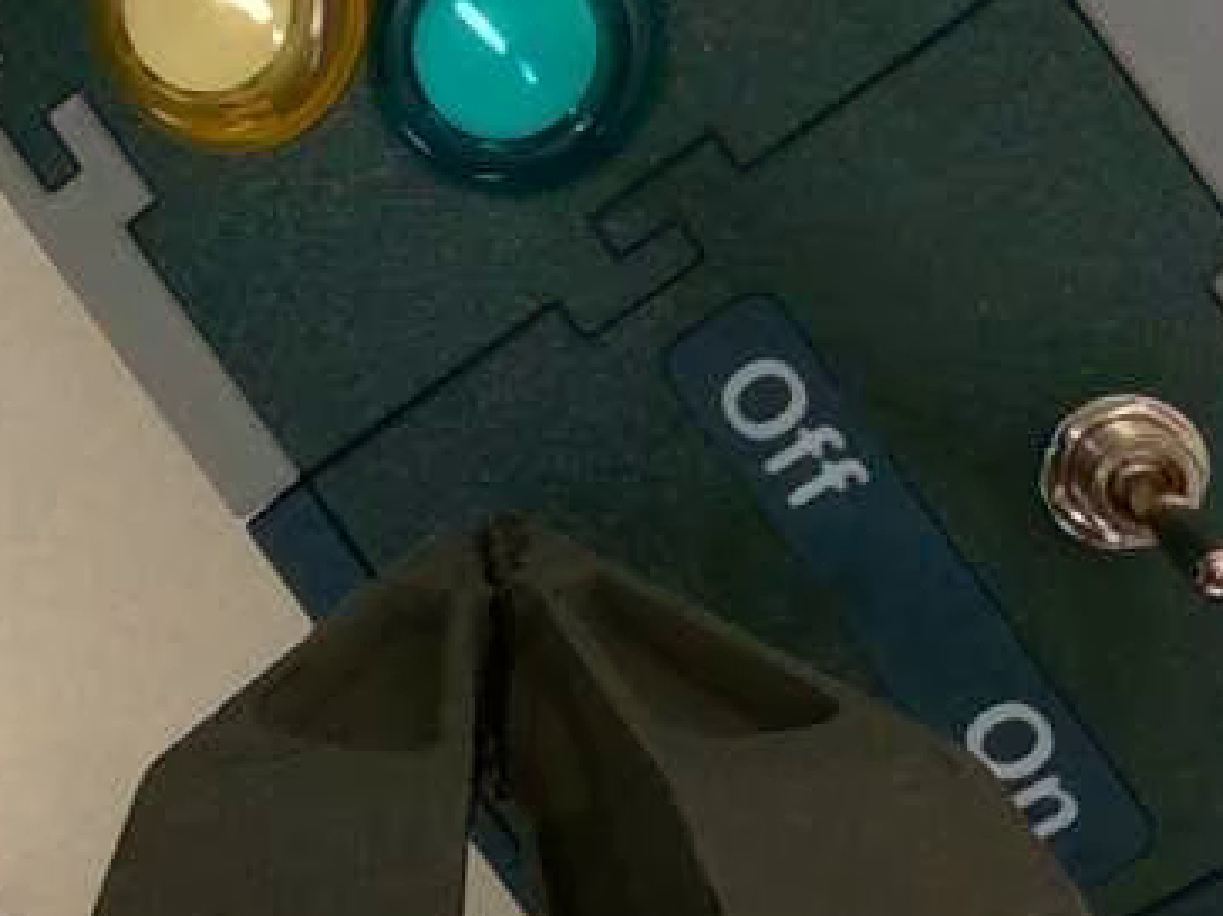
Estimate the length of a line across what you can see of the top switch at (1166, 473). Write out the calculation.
Physical span ≈ 1.5 cm
Endpoints: (1133, 551), (1189, 421)
Apparent span = √((1189 - 1133)² + (551 - 421)²) = 142 px
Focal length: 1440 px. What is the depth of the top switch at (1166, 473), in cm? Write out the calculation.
Distance from the camera = focal length · physical span / apparent span = 1440 · 1.5 / 142 = 15.2 cm
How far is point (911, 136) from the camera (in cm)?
15.1
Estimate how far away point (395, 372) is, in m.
0.165
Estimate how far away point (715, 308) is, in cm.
15.8
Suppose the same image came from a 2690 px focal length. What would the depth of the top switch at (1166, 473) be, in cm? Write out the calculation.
Distance from the camera = focal length · physical span / apparent span = 2690 · 1.5 / 142 = 28.4 cm
